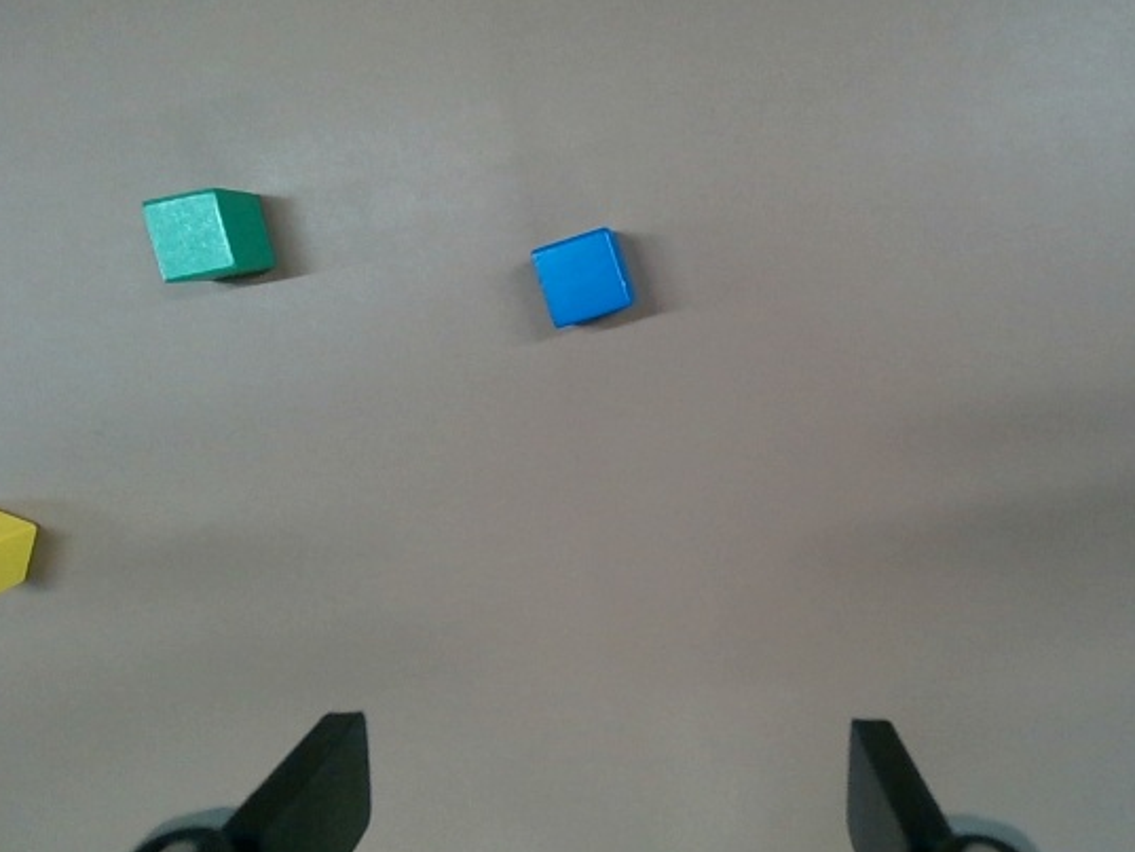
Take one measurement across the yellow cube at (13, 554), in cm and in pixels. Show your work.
Actual size ≈ 4.8 cm
Edge pixels: (13, 516), (13, 584)
Size in pixels = 584 - 516 = 68 px
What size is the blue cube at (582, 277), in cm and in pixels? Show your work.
Actual size ≈ 5.2 cm
Edge pixels: (544, 290), (625, 264)
Size in pixels = sqrt((625 - 544)^2 + (290 - 264)^2) = 85 px
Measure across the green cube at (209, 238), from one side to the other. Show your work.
Actual size ≈ 5.2 cm
Edge pixels: (201, 190), (216, 278)
Size in pixels = sqrt((216 - 201)^2 + (278 - 190)^2) = 89 px
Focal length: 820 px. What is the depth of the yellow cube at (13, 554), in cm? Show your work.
Depth = focal length * actual size / size in pixels = 820 * 4.8 / 68 = 57.9 cm
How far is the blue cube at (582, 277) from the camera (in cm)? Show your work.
Depth = focal length * actual size / size in pixels = 820 * 5.2 / 85 = 50.2 cm
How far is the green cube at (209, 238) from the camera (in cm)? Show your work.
Depth = focal length * actual size / size in pixels = 820 * 5.2 / 89 = 47.9 cm
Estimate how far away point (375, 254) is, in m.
0.547
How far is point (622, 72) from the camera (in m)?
0.518
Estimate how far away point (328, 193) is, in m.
0.540
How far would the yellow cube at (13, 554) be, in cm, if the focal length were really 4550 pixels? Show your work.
Depth = focal length * actual size / size in pixels = 4550 * 4.8 / 68 = 321.2 cm
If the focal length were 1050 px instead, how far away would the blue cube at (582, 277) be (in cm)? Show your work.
Depth = focal length * actual size / size in pixels = 1050 * 5.2 / 85 = 64.2 cm
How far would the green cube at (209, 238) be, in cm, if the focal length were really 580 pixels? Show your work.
Depth = focal length * actual size / size in pixels = 580 * 5.2 / 89 = 33.9 cm
